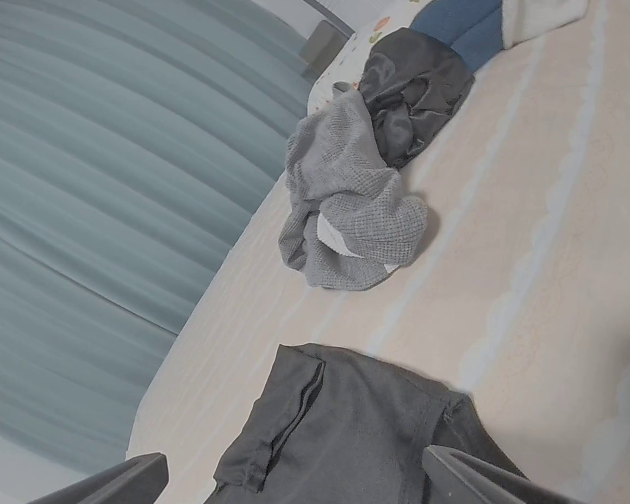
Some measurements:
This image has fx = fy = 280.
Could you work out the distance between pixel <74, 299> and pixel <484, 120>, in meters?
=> 1.770 m
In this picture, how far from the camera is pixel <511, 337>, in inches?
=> 5.0 in
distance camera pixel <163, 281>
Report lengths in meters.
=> 1.350 m
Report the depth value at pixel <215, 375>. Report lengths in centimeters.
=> 42.8 cm
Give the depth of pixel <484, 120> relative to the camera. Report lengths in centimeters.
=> 25.6 cm
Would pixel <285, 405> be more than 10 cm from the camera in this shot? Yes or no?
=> yes
